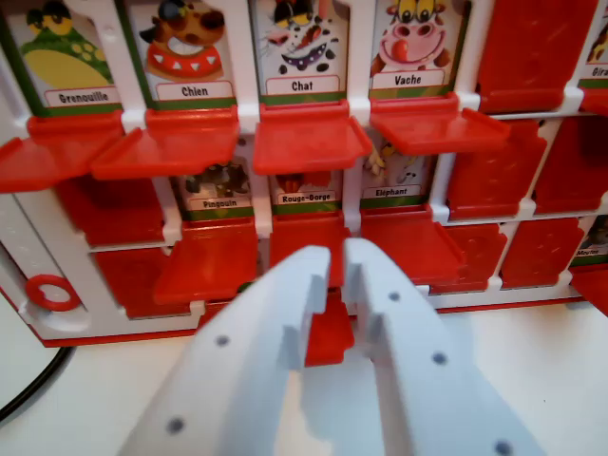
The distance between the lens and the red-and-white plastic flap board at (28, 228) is 11.0 centimeters.
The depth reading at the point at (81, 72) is 9.0 centimeters.
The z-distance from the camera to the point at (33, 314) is 13.1 centimeters.
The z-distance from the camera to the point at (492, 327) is 15.7 centimeters.
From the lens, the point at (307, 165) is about 6.9 centimeters away.
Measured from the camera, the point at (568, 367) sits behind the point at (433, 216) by 3.7 centimeters.
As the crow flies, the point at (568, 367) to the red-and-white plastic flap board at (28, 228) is 23.1 centimeters.
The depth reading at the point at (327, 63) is 9.2 centimeters.
